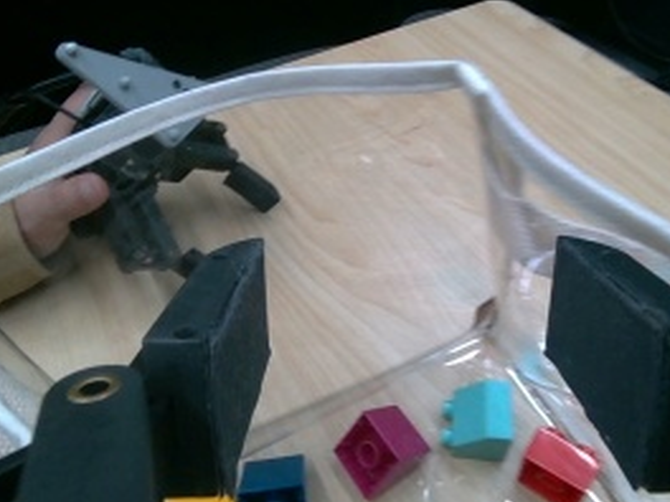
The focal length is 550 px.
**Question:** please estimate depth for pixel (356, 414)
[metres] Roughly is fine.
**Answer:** about 0.31m

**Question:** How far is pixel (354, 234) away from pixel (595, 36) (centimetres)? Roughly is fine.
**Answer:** about 148cm

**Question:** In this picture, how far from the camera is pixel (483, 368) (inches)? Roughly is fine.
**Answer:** about 13in

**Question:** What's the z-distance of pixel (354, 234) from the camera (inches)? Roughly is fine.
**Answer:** about 16in

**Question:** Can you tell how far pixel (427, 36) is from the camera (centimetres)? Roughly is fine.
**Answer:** about 57cm

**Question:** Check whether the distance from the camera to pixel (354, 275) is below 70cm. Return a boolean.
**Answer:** true

